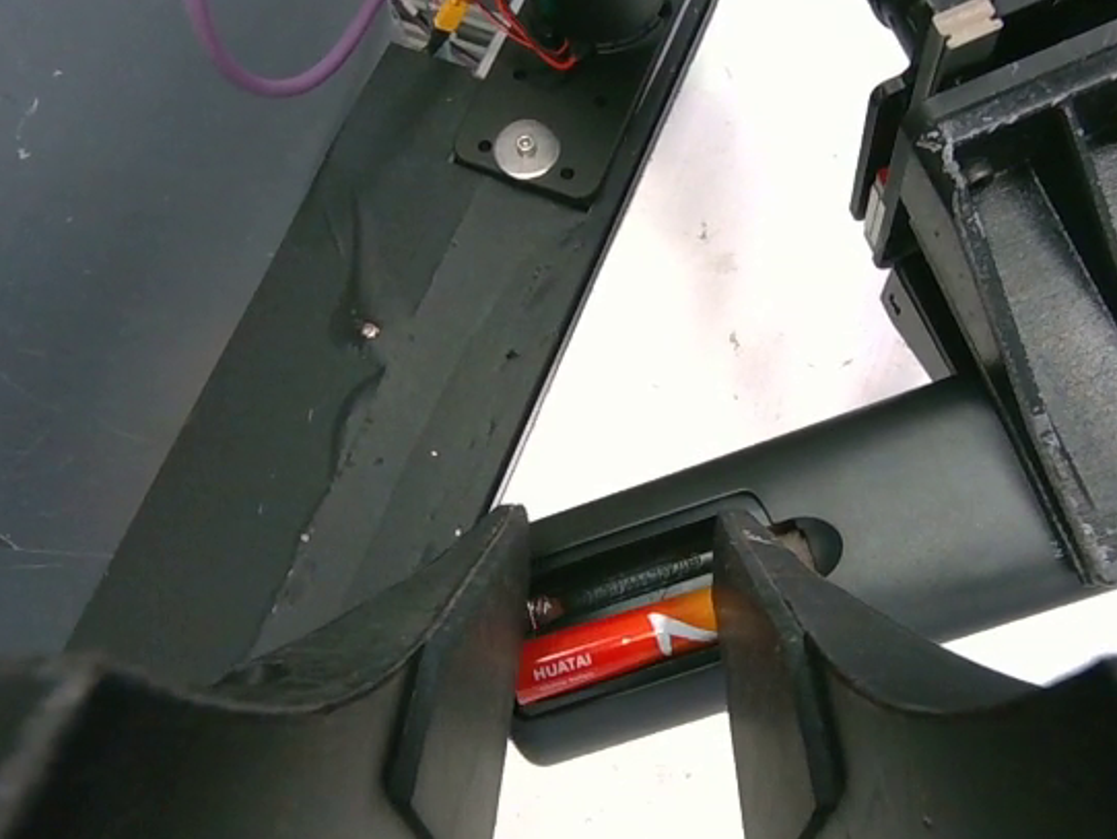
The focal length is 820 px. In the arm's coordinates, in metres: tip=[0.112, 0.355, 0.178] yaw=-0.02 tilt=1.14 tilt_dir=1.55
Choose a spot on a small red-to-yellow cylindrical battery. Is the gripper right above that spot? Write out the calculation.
Small red-to-yellow cylindrical battery: at (563, 660)
Spot straight below the gripper: (618, 536)
Gap right in the picture ≈ -0.011 m
Gap up in the picture ≈ -0.023 m
Picture right, in the arm's axes = (cos(yaw), sin(yaw)) = (cos(-0.02), sin(-0.02)) = (1.000, -0.020)
Picture up, in the arm's axes = (-sin(yaw), cos(yaw)) = (0.020, 1.000)
Move = gap right × picture right + gap up × picture up = -0.011 × (1.000, -0.020) + (-0.023) × (0.020, 1.000) = (-0.011, -0.023) m
Target = tip + move = (0.112, 0.355) + (-0.011, -0.023) = (0.101, 0.332) m
Length of the move = √((-0.011)² + (-0.023)²) = 0.025 m
Lined up (within 0.02 m)? 0.025 ≥ 0.02, so no
